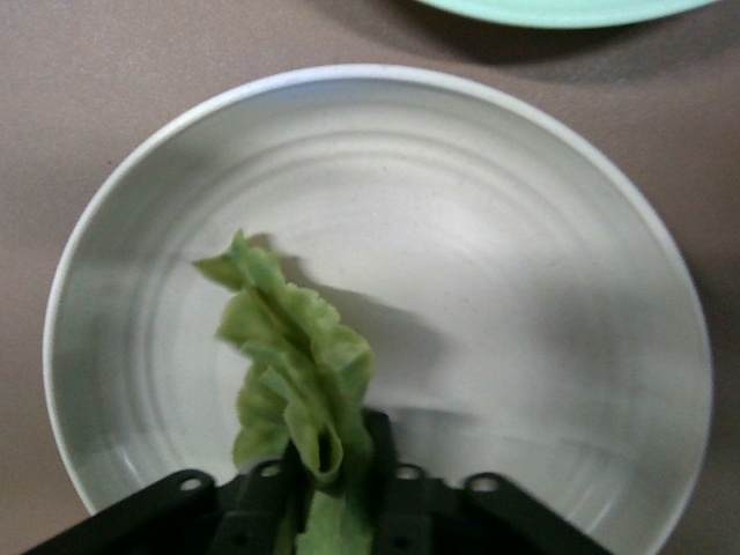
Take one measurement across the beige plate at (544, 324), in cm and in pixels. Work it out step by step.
Actual size ≈ 18.2 cm
Edge pixels: (56, 274), (705, 326)
Size in the image = sqrt((705 - 56)^2 + (326 - 274)^2) = 651 px
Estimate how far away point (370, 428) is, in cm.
14.5
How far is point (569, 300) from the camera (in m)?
0.14
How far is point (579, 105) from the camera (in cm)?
12.9
